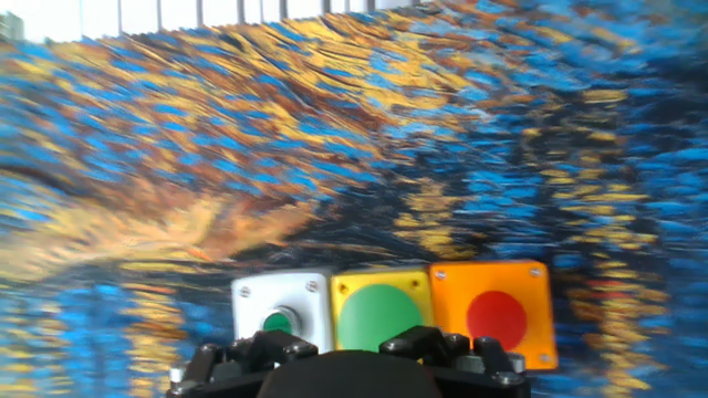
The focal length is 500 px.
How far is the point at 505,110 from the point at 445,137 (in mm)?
50

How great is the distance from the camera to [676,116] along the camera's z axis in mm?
357

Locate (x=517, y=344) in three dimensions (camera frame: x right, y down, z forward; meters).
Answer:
(0.099, 0.093, 0.312)

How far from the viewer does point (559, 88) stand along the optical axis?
1.235 ft

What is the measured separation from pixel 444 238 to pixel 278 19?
0.22 m

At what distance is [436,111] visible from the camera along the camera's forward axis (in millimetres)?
391

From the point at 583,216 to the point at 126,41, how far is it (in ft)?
1.31

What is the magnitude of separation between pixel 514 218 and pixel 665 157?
0.366ft

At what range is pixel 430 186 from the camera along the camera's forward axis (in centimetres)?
39.0

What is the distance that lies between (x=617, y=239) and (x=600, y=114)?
0.09 meters

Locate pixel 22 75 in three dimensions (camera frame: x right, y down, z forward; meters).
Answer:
(-0.311, -0.111, 0.464)

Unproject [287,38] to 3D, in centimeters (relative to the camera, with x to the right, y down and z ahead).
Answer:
(-5.8, -12.8, 40.8)

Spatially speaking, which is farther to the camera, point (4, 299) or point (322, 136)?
point (4, 299)

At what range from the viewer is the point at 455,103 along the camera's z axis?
390mm

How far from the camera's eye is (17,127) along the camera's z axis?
1.519 ft

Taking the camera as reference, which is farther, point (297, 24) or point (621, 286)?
point (297, 24)

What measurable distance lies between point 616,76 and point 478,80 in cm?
9.8

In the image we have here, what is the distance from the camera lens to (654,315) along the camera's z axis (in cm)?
35.4

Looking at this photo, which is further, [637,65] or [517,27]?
[517,27]

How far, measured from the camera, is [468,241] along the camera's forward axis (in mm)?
385

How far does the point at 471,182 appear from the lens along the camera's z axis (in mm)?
387
